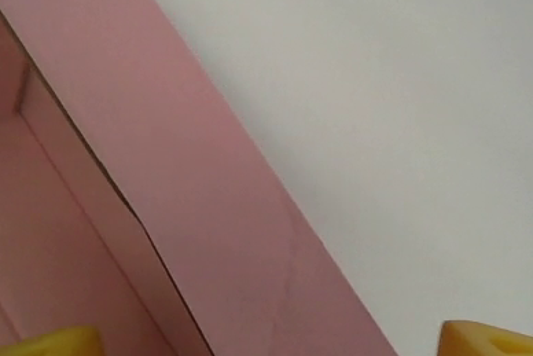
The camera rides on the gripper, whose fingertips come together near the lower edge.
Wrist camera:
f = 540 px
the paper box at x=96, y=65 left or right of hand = left
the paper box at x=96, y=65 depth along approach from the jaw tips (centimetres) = 3.8
